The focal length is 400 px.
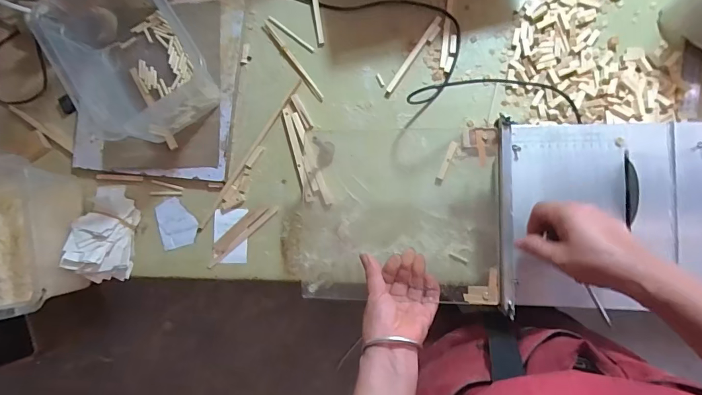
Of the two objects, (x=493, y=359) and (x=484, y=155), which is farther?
(x=484, y=155)

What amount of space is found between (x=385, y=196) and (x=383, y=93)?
0.550 ft

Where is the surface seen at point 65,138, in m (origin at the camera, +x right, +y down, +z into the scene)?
(-0.548, -0.113, 0.766)

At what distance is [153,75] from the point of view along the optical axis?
69.3 centimetres

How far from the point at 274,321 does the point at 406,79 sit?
1.150 metres

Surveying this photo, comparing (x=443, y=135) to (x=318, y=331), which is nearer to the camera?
(x=443, y=135)

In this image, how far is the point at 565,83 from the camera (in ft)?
1.933

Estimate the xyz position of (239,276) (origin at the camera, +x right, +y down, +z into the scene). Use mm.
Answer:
(-188, 134, 675)

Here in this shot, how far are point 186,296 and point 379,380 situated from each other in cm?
128.7

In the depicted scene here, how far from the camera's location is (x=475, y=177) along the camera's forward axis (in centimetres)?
61.9

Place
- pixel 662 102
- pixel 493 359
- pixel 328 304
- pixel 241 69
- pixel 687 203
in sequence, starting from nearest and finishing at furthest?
pixel 493 359 < pixel 687 203 < pixel 662 102 < pixel 241 69 < pixel 328 304

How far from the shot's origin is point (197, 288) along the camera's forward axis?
1518 millimetres

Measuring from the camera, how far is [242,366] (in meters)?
1.502

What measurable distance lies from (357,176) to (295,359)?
1.084 metres

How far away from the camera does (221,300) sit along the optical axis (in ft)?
4.975

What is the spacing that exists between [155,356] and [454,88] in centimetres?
148.3

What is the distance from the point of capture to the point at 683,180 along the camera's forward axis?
1.605 feet

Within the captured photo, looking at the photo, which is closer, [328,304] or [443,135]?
[443,135]

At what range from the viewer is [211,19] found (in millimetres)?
698

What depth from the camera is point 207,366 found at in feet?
4.925

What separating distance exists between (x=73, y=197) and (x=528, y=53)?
0.789 m

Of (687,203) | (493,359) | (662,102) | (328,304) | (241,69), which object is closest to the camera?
(493,359)

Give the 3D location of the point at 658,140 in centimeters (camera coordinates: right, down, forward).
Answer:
(38.0, -7.0, 49.3)
